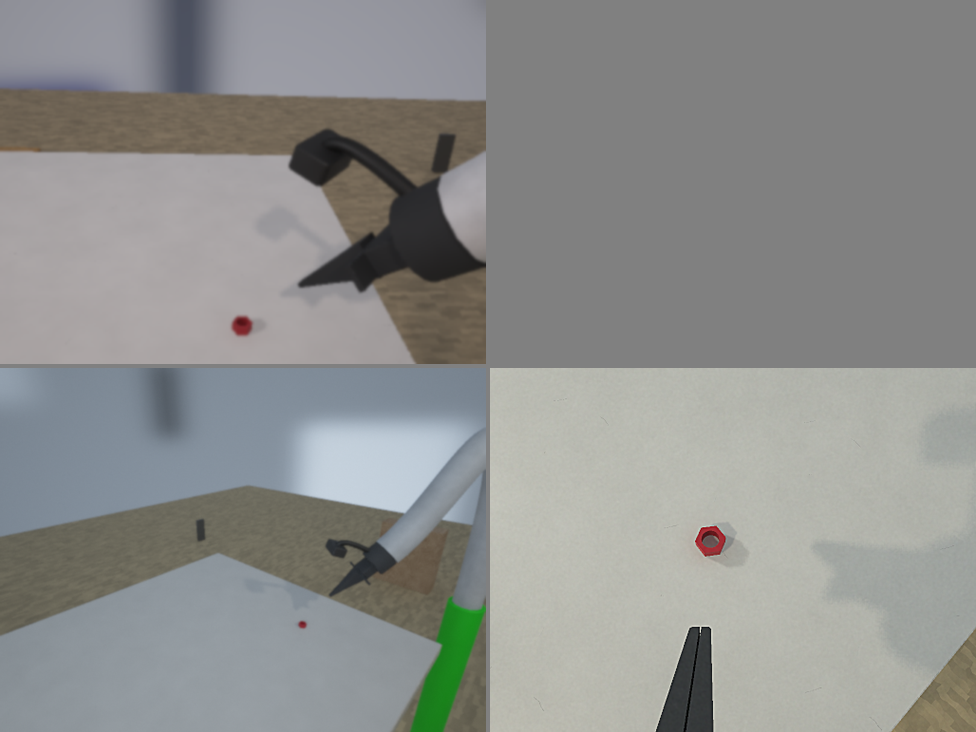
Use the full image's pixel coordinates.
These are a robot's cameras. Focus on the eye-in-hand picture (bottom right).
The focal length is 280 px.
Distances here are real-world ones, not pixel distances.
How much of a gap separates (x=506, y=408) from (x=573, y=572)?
0.517 ft

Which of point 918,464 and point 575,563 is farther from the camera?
point 918,464

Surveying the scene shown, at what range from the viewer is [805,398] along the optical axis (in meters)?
0.256

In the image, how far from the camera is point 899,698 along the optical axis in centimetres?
18.9

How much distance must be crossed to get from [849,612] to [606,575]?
0.176m

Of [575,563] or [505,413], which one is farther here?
[505,413]

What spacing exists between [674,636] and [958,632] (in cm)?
20.1

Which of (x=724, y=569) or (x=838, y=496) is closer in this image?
(x=724, y=569)

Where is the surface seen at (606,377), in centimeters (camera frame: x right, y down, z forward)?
(-11.2, -15.3, 25.2)

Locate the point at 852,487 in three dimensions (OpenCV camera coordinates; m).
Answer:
(0.098, -0.052, 0.233)

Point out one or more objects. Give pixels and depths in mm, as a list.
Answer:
- nut (710,532): 209 mm

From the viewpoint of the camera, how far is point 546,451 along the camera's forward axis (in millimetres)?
228

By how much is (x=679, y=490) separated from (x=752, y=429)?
0.084m

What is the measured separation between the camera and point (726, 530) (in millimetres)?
217

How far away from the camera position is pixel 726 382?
25.7cm

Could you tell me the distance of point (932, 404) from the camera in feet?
0.858

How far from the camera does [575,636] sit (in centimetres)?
19.0

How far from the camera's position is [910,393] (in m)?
0.264
